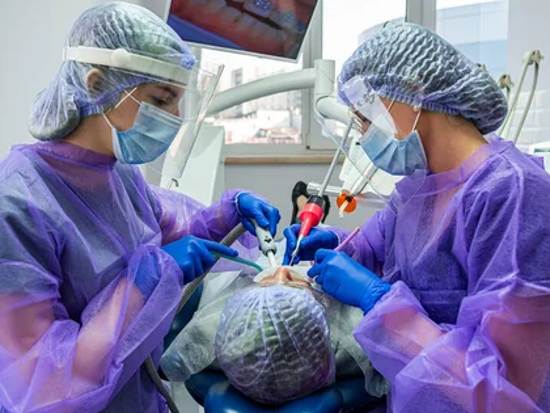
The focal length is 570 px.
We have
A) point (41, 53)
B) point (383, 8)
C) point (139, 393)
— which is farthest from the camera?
point (383, 8)

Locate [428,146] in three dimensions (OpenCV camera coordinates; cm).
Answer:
(29, -11, 109)

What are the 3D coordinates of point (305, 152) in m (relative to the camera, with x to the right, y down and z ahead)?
(0.19, -0.33, 3.48)

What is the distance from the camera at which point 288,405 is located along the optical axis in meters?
0.94

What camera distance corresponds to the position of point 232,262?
137cm

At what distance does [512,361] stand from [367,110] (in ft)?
1.67

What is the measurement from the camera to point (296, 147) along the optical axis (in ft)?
11.5

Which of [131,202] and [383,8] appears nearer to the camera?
[131,202]

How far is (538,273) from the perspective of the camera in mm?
885

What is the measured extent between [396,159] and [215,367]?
1.75ft

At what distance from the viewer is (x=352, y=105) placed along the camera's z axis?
1.12 m

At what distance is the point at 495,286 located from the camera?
0.90m

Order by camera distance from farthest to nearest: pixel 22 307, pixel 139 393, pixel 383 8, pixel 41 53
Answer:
pixel 383 8 → pixel 41 53 → pixel 139 393 → pixel 22 307

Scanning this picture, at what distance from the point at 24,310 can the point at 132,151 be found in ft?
1.13

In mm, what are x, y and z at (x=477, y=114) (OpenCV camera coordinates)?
(374, -170, 1059)

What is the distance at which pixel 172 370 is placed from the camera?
44.8 inches

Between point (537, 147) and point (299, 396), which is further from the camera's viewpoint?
point (537, 147)

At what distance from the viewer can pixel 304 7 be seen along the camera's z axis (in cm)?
174

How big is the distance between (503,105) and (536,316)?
0.41m

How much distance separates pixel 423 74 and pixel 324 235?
488 mm

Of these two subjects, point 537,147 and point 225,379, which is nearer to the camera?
point 225,379

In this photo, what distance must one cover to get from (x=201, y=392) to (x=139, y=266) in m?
0.26

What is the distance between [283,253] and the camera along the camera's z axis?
1405 millimetres
